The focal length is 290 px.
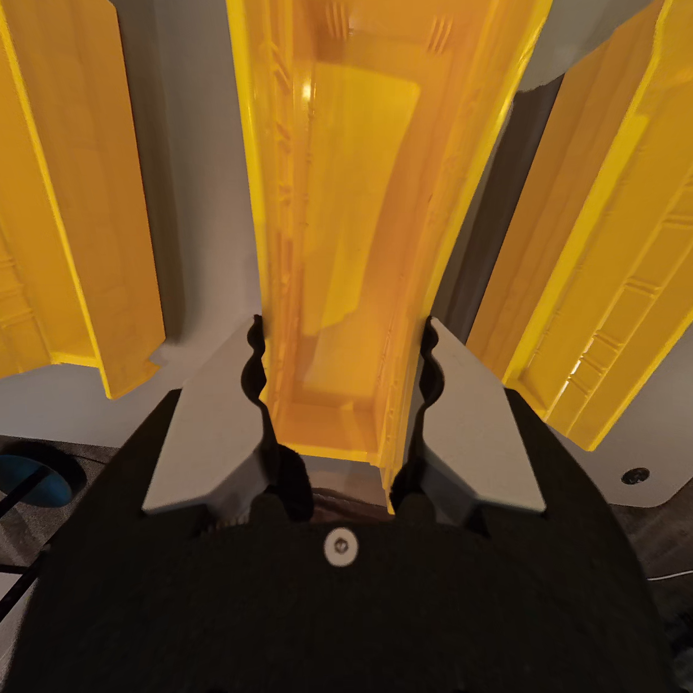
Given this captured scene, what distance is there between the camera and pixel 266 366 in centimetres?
15.8

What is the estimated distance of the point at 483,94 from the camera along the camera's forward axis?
113 millimetres

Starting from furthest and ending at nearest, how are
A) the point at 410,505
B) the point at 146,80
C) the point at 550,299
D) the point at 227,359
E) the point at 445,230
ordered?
the point at 550,299 → the point at 146,80 → the point at 445,230 → the point at 227,359 → the point at 410,505

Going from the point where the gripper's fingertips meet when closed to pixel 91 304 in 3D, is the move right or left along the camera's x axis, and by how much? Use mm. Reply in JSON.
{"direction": "left", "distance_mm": 180}

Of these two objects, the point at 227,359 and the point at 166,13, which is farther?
the point at 166,13

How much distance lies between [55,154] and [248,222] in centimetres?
12.7

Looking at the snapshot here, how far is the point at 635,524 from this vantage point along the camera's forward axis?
1458 millimetres

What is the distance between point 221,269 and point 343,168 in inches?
6.33

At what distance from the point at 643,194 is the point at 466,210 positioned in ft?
0.725

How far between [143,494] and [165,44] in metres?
0.307

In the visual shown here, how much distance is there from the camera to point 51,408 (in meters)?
0.383

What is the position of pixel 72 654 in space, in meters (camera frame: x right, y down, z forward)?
(-0.039, 0.044, 0.042)

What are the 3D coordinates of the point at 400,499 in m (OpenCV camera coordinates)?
(0.029, 0.082, 0.157)

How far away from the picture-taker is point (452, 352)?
10.5 cm

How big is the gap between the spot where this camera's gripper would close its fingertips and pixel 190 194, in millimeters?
212

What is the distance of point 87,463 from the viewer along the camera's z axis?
4.522 ft

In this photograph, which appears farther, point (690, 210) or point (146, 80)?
point (146, 80)

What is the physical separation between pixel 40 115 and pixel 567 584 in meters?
0.281

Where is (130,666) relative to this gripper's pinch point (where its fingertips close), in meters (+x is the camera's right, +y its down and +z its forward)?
(-0.027, 0.057, -0.114)

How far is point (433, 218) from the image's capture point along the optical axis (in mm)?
144

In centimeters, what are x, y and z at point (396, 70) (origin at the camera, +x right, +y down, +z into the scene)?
(2.9, -16.2, 17.1)

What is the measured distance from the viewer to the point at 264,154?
0.117 m

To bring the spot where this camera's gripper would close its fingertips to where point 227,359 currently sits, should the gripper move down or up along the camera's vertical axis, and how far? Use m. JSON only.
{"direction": "down", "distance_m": 0.020}

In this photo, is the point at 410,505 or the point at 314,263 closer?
the point at 410,505

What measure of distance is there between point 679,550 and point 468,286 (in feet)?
7.767

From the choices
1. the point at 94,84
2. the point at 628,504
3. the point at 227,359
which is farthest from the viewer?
the point at 628,504

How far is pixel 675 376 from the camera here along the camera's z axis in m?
0.332
